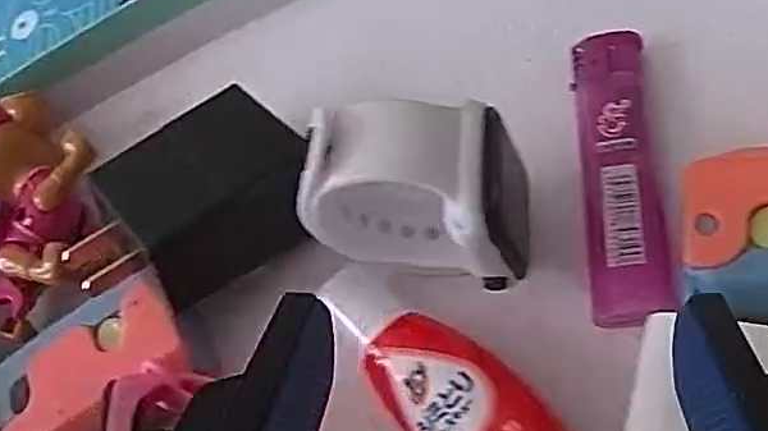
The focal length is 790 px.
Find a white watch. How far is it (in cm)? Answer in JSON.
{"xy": [419, 192], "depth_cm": 15.5}
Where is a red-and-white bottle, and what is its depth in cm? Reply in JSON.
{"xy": [476, 416], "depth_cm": 15.7}
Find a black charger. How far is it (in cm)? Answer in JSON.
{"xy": [201, 192], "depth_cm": 18.0}
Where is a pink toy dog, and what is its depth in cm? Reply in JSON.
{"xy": [16, 192], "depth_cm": 21.1}
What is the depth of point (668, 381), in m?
0.149
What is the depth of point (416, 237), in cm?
17.5
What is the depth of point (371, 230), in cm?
17.3
